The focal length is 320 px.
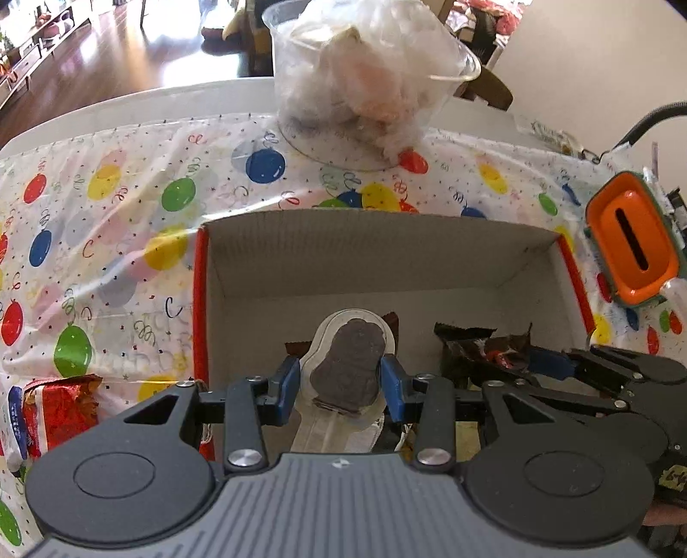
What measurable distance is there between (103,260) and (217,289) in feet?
0.509

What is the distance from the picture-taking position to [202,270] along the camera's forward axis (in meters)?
0.157

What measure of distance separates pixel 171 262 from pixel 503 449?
0.282m

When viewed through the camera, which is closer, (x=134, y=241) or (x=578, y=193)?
(x=134, y=241)

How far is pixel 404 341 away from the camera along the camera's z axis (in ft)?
0.891

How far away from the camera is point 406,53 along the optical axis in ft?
0.731

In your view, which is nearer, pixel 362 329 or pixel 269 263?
pixel 362 329

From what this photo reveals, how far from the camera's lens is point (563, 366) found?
0.563ft

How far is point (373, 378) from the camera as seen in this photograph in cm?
15.2

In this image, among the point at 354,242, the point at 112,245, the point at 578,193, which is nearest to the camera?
the point at 354,242

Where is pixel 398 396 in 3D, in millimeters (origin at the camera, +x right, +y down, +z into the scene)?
(20, 38, 105)

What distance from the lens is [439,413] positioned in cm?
8.0

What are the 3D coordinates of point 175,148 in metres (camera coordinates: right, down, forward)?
(-0.192, -0.160, 0.315)

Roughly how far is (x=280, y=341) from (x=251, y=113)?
29.3 centimetres

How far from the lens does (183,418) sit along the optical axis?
0.073 m

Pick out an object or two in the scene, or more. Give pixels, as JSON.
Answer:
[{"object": "shiny red foil packet", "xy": [59, 407]}]

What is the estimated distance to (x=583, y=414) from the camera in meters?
0.113

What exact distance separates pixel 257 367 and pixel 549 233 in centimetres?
26.1
